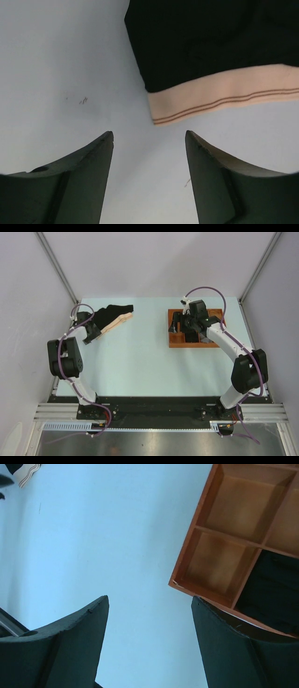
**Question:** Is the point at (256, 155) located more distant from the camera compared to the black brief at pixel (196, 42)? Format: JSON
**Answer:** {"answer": true}

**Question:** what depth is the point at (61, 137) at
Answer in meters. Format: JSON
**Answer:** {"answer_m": 0.165}

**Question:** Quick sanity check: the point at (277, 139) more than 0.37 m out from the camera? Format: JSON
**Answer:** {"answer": false}

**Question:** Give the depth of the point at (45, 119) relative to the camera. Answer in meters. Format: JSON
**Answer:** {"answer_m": 0.158}

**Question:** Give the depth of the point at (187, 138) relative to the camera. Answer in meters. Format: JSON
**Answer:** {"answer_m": 0.143}

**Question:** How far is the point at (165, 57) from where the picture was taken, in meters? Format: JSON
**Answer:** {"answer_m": 0.149}

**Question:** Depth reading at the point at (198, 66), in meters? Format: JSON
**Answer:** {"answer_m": 0.156}

